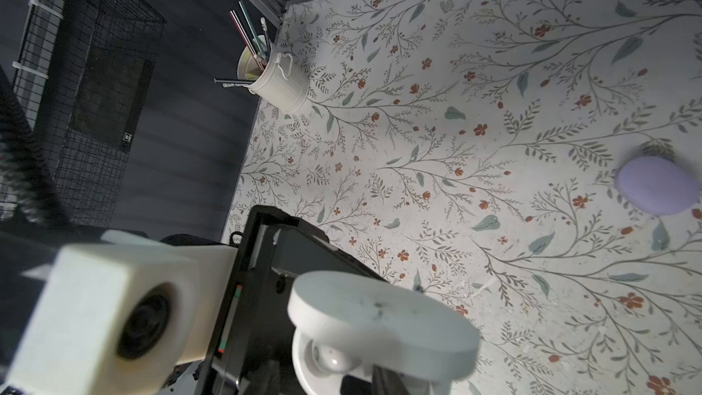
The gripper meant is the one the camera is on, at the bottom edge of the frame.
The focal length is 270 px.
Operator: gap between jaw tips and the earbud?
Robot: about 0.6 cm
